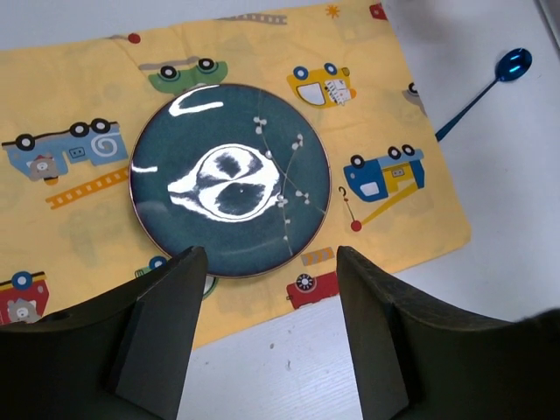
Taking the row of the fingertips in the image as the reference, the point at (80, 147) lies above it.
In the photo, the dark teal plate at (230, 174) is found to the left of the gripper.
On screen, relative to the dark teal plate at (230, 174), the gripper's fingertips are lower.
